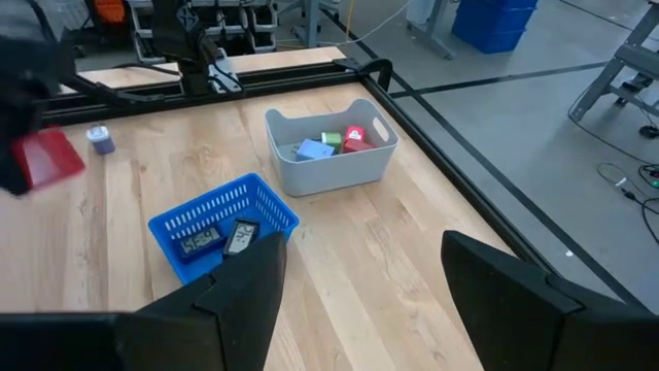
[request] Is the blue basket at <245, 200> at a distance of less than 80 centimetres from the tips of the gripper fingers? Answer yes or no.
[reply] yes
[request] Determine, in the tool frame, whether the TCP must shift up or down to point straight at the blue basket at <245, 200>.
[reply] down
